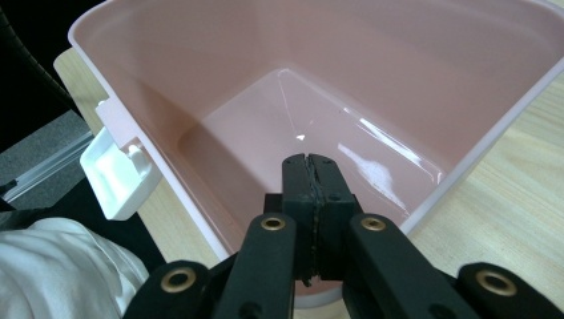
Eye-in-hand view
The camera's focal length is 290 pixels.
Give me the range from the camera to the box located at [198, 65].

24.8 centimeters

what is distance of the spot at pixel [142, 68] to the camera

21.6 centimeters

Depth to the spot at pixel [280, 72], please.

30.3 centimeters

depth from camera for the spot at pixel [430, 230]

19.7 centimeters

